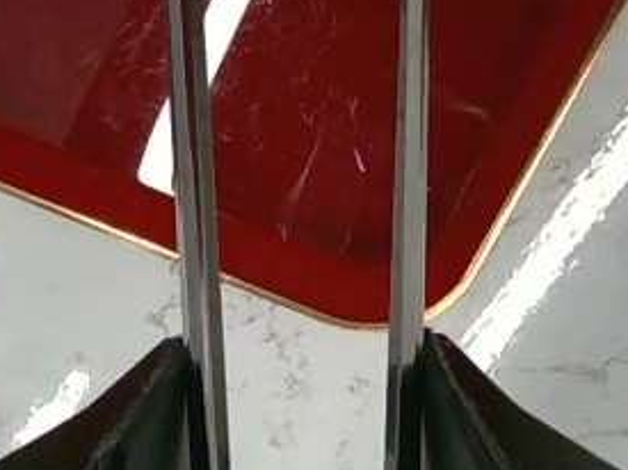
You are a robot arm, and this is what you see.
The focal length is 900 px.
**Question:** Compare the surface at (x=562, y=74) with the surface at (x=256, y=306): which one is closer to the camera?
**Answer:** surface at (x=562, y=74)

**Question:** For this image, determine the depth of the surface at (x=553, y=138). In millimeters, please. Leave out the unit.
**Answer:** 232

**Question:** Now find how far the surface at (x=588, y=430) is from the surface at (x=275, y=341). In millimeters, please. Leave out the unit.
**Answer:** 98

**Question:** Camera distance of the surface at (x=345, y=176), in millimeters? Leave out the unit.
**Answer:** 241

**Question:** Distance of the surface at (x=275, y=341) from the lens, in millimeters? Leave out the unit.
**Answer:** 268

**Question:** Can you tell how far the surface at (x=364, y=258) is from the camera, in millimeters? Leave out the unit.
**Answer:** 250

